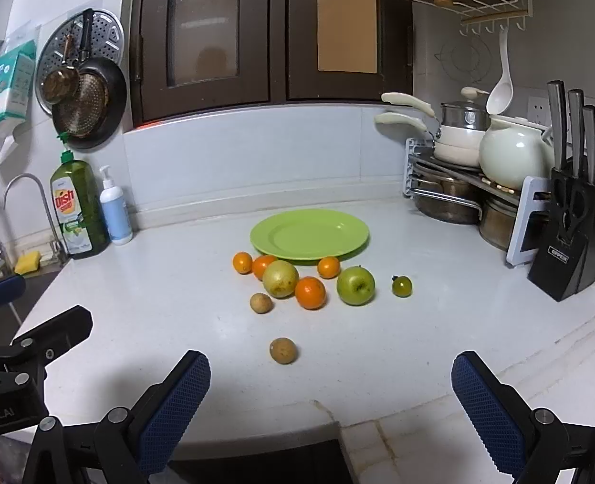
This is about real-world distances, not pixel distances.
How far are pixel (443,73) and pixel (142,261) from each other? 846 mm.
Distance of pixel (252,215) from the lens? 703 mm.
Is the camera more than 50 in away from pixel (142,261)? No.
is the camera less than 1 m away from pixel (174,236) Yes.
